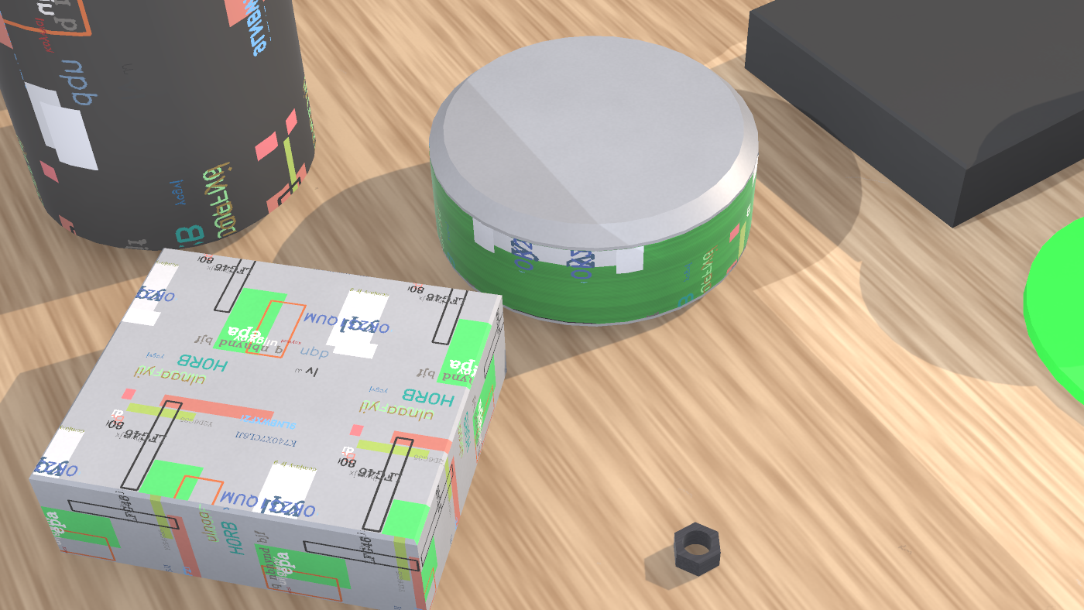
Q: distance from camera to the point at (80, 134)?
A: 36.3 cm
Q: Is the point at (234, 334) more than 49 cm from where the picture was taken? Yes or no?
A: no
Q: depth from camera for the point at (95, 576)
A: 32.4 cm
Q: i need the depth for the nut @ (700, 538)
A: 32.5 cm
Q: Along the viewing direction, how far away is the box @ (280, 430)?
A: 31.6 cm
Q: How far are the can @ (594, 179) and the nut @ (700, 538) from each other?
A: 9.3 cm
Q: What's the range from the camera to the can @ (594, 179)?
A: 36.1 cm
